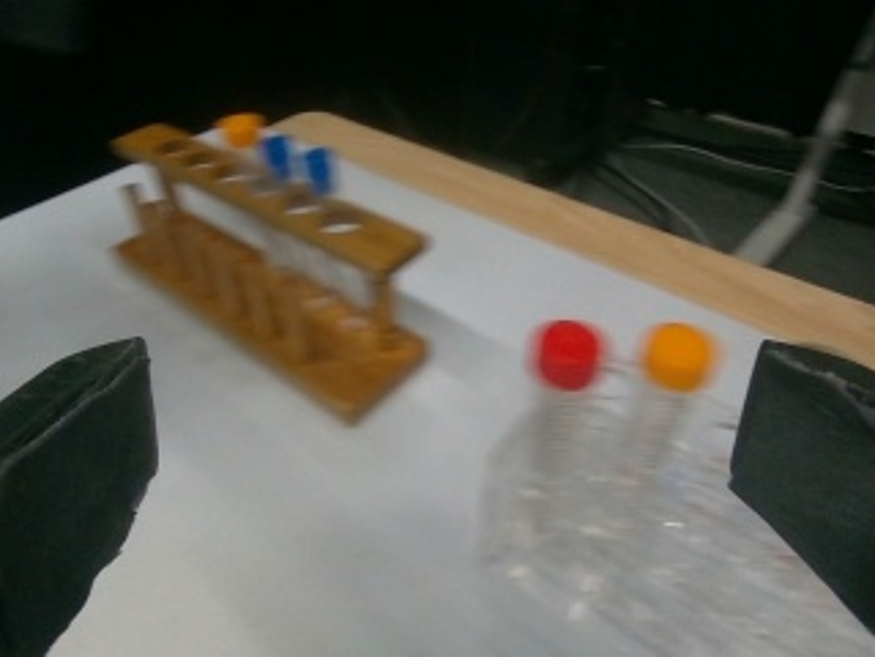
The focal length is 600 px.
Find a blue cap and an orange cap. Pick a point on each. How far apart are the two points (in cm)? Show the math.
Blue cap: pixel (321, 162), depth ≈ 28.2 cm
Orange cap: pixel (679, 349), depth ≈ 17.6 cm
Gap across the image ≈ 14.4 cm
Depth gap = 28.2 - 17.6 = 10.6 cm
Distance = √(gap across the image² + depth gap²) = √(14.4² + 10.6²) = 17.9 cm
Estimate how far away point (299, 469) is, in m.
0.297
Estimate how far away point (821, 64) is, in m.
1.696
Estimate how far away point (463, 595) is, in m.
0.246
